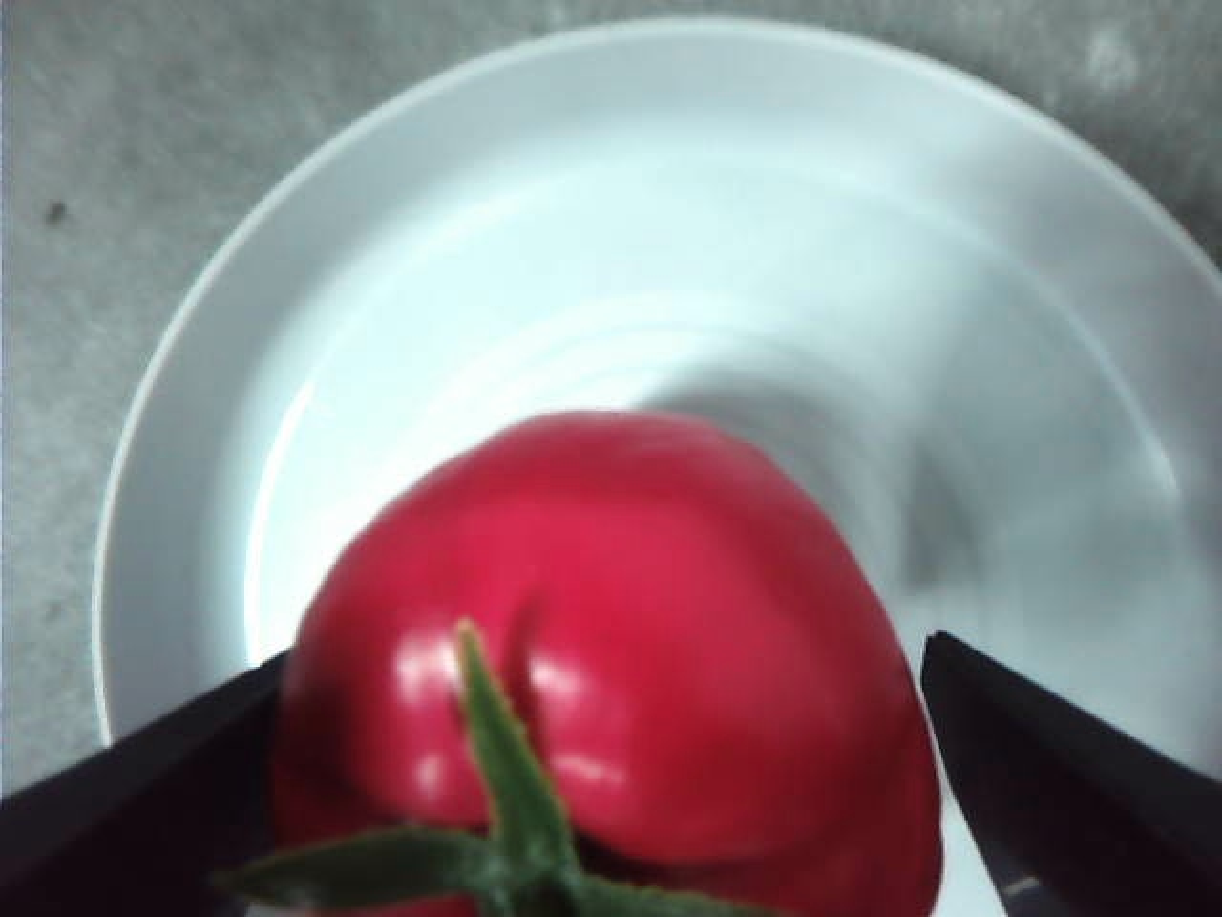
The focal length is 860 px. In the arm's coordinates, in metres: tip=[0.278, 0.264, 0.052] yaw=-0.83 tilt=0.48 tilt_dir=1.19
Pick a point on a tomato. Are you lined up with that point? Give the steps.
Tomato: at (611, 631)
Where the gripper would land: (633, 663)
Offset right in the image ~ 0.008 m (as if seen from straight overhead; perspective puts the point's pixel left of the landing spot)
Offset up in the image ~ 0.012 m
Image right, in the arm's axes = (cos(yaw), sin(yaw)) = (cos(-0.83), sin(-0.83)) = (0.675, -0.738)
Image up, in the arm's axes = (-sin(yaw), cos(yaw)) = (0.738, 0.675)
Move = offset right * image right + offset up * image up = 0.008 * (0.675, -0.738) + 0.012 * (0.738, 0.675) = (0.014, 0.002) m
Goal = tip + move = (0.278, 0.264) + (0.014, 0.002) = (0.292, 0.266) m
Length of the move = sqrt(0.014**2 + 0.002**2) = 0.014 m
Lined up (within 0.02 m)? 0.014 < 0.02, so yes
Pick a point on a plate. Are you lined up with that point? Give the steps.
Plate: at (189, 478)
Where the gripper would land: (633, 663)
Offset right in the image ~ -0.081 m
Offset up in the image ~ 0.027 m
Image right, in the arm's axes = (cos(yaw), sin(yaw)) = (cos(-0.83), sin(-0.83)) = (0.675, -0.738)
Image up, in the arm's axes = (-sin(yaw), cos(yaw)) = (0.738, 0.675)
Move = offset right * image right + offset up * image up = -0.081 * (0.675, -0.738) + 0.027 * (0.738, 0.675) = (-0.035, 0.078) m
Goal = tip + move = (0.278, 0.264) + (-0.035, 0.078) = (0.243, 0.342) m
Length of the move = sqrt((-0.035)**2 + 0.078**2) = 0.085 m
Lined up (within 0.02 m)? 0.085 >= 0.02, so no
